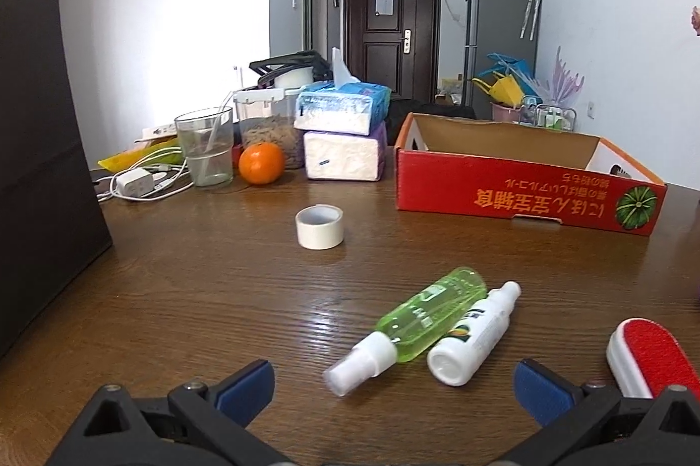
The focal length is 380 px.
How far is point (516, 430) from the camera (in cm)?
18.9
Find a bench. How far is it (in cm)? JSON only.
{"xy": [195, 296], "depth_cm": 27.9}
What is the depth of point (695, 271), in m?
0.332
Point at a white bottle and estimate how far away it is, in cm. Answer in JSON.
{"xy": [472, 336], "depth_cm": 21.3}
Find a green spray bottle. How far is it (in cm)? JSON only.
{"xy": [421, 321], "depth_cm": 22.5}
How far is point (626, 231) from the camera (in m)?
0.394
